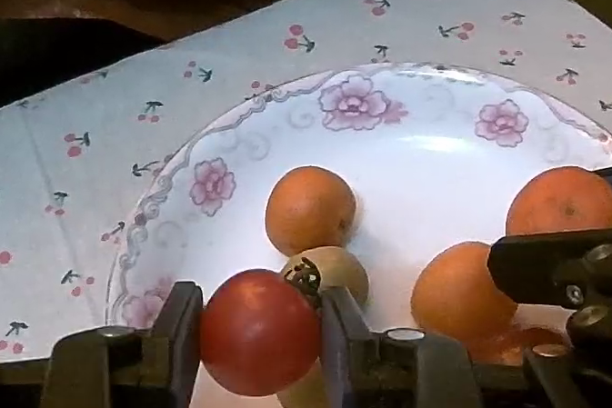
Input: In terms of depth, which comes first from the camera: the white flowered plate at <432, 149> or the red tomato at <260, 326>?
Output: Should be the red tomato.
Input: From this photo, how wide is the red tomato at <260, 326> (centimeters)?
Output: Something like 2.6cm.
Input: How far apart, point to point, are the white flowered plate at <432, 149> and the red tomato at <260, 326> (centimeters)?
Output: The distance is about 13.1cm.
